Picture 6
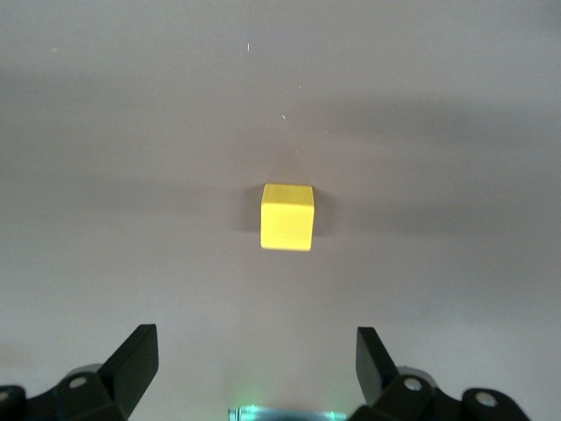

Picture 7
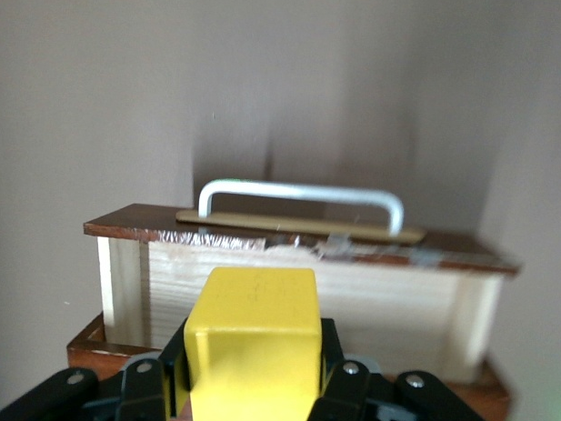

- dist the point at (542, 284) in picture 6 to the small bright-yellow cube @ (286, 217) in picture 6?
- 32.8 cm
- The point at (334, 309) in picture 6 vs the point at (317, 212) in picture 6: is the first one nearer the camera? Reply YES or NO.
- NO
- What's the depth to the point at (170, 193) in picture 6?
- 36.2 cm
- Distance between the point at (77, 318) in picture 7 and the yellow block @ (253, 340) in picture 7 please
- 51.2 cm
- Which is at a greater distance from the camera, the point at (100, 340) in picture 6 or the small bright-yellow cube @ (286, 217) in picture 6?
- the point at (100, 340) in picture 6
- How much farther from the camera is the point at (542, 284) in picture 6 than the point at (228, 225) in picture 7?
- 10.8 cm
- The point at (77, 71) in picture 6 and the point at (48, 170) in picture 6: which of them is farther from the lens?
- the point at (48, 170) in picture 6
